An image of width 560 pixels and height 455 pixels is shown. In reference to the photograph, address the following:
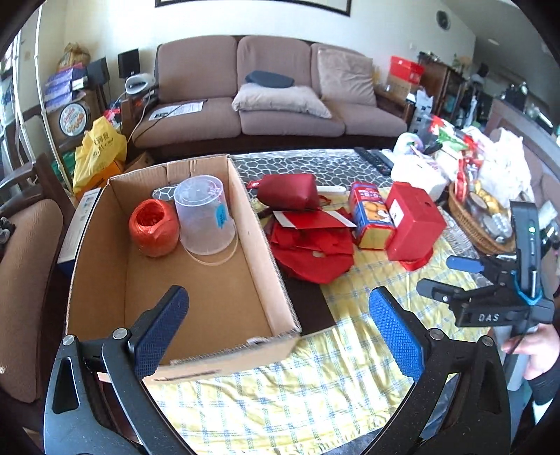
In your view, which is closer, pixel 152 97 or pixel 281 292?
pixel 281 292

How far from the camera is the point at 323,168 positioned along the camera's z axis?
664 millimetres

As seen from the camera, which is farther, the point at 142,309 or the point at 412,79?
the point at 412,79

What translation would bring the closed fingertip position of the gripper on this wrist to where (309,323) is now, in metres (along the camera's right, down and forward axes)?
(0.047, 0.110, 0.163)

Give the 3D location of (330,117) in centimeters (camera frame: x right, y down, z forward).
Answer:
(28.7, -59.0, 105.2)

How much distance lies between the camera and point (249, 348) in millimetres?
161

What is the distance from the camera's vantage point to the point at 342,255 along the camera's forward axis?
0.37 meters

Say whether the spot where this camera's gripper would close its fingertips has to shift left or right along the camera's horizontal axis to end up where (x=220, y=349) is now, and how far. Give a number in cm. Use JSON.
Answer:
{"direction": "left", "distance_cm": 8.5}

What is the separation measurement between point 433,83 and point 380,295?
282.1cm

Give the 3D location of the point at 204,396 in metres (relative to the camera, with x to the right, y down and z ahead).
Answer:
(-0.102, 0.238, 0.218)

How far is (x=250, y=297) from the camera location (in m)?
0.34

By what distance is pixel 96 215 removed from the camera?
0.26 m

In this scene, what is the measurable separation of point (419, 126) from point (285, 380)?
2458 mm

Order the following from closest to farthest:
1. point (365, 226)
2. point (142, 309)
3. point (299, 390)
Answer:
1. point (299, 390)
2. point (142, 309)
3. point (365, 226)

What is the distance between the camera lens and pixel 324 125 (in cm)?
113.1

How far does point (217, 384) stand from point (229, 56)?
70.19 inches

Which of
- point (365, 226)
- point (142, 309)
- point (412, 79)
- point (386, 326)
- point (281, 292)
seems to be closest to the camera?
point (386, 326)

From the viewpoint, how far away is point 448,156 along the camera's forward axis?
670mm

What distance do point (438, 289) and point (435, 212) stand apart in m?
0.31

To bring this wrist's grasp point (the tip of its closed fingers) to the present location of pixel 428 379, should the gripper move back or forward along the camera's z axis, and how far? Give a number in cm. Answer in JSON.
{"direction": "back", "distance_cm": 8.8}

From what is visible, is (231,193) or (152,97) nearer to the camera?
(231,193)

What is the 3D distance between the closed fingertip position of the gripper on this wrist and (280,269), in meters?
0.23

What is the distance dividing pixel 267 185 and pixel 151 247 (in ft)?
0.85

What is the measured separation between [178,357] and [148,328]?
25.7 cm

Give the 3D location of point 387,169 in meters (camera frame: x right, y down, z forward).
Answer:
(0.395, -0.202, 0.687)

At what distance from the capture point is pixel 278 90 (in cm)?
102.7

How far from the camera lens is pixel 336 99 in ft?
4.85
